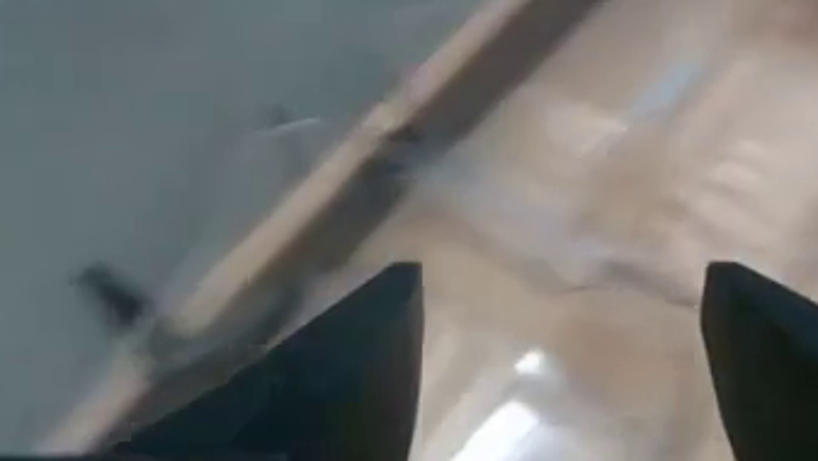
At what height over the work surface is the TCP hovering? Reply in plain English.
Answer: The fingertips are 22.4 centimeters off the work surface.
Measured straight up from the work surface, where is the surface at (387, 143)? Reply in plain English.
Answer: The surface at (387, 143) is 1.5 centimeters above the work surface.
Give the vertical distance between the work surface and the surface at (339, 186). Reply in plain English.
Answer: Relative to the work surface, the height of the surface at (339, 186) is 1.5 centimeters.
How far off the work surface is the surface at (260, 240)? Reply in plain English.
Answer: Relative to the work surface, the height of the surface at (260, 240) is 1.6 centimeters.
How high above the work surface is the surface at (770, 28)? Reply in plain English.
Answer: Relative to the work surface, the height of the surface at (770, 28) is 0.0 centimeters.
